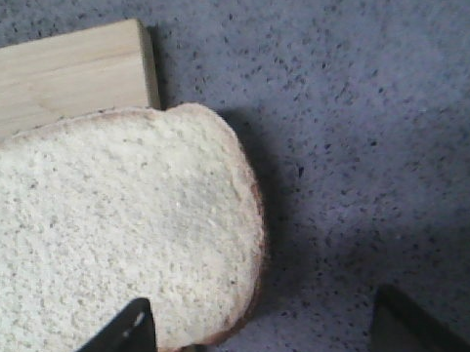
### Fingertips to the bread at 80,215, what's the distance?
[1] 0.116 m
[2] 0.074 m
1

